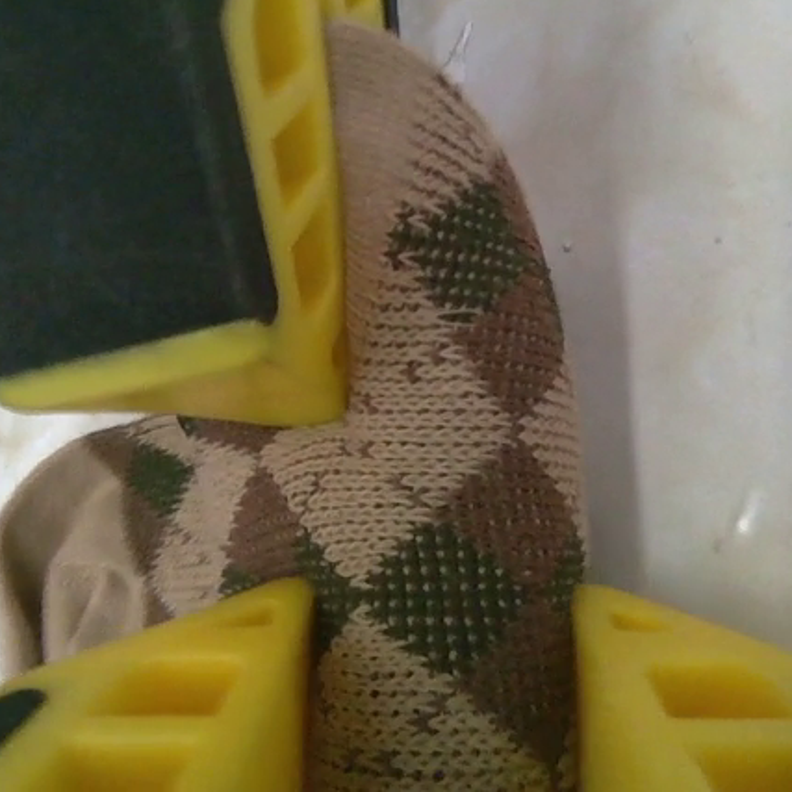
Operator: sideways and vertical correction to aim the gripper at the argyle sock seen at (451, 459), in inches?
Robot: Shift 0.0 inches right and 1.0 inches up.
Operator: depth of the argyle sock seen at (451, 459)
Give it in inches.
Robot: About 3.2 inches from the camera.
